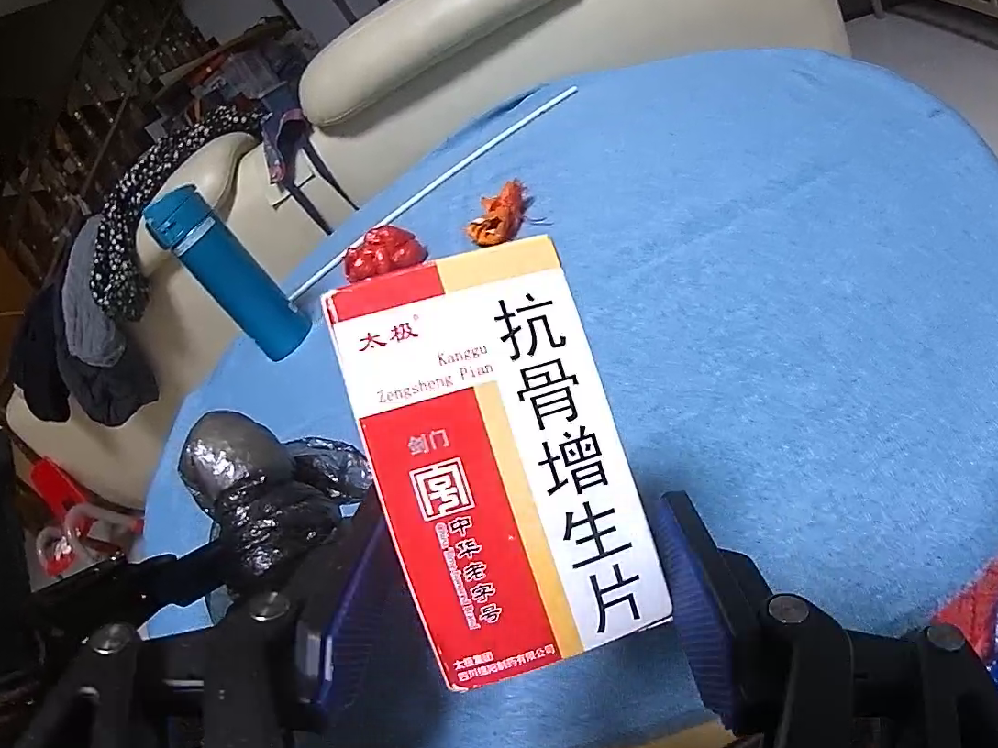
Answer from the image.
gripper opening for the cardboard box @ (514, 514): 4.4 cm
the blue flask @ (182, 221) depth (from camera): 48.2 cm
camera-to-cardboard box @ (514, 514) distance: 9.5 cm
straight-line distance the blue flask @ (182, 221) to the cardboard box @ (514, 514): 53.6 cm
